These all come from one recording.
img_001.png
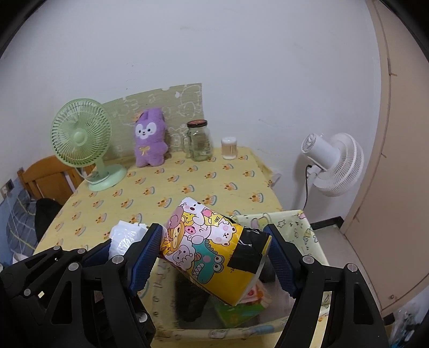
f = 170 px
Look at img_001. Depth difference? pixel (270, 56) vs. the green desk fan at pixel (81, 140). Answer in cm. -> 15.6
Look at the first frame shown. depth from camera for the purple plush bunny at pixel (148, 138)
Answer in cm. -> 56.1
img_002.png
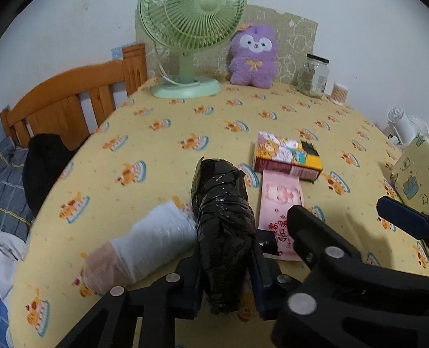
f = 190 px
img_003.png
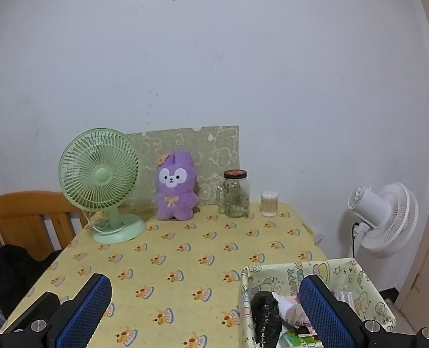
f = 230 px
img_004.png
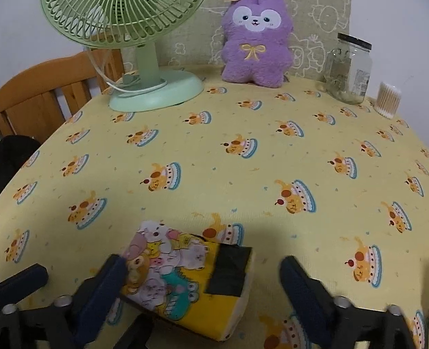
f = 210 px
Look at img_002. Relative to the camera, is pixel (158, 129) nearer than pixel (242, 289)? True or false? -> false
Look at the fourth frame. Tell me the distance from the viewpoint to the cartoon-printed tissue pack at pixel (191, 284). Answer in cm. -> 9.3
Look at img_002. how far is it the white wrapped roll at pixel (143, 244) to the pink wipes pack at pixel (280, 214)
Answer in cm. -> 10.6
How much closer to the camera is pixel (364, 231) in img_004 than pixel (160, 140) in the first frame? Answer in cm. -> 44.5
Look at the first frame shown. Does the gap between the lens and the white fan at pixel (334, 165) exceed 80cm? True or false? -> false
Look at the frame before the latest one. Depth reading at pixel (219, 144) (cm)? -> 78.7
